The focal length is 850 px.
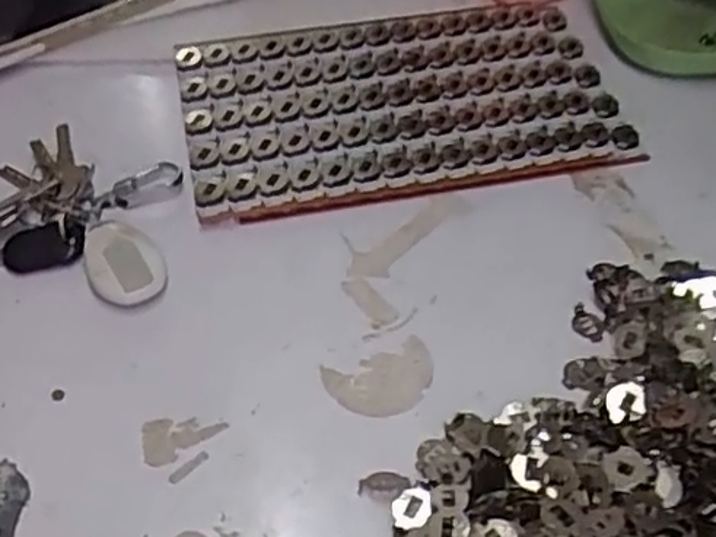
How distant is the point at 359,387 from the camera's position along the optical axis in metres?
0.41

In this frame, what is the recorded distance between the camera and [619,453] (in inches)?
13.83

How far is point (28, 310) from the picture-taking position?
0.44 metres

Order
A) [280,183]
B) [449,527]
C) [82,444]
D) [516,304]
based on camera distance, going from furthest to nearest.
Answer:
[280,183]
[516,304]
[82,444]
[449,527]

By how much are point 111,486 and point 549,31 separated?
1.294 feet

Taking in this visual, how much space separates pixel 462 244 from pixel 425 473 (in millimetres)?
143

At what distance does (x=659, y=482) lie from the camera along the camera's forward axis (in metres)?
0.34

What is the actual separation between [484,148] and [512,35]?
0.10m

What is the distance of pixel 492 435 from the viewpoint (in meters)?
0.38

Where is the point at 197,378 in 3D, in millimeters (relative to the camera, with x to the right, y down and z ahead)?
(-77, 53, 410)

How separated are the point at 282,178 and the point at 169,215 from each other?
0.220ft

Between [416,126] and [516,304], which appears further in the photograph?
[416,126]

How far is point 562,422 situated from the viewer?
1.259 feet

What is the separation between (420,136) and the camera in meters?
0.50

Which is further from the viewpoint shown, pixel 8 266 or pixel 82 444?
pixel 8 266

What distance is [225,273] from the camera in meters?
0.45

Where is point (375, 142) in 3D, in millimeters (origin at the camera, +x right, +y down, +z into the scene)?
(10, -75, 502)

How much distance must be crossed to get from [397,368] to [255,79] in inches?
9.02

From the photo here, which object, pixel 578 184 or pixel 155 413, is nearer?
pixel 155 413

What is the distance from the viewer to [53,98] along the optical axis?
575mm

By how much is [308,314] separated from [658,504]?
0.19 metres

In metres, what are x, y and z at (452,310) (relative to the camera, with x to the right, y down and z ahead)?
(0.050, 0.022, 0.441)

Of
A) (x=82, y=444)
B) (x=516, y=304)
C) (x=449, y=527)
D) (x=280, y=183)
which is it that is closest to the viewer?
(x=449, y=527)
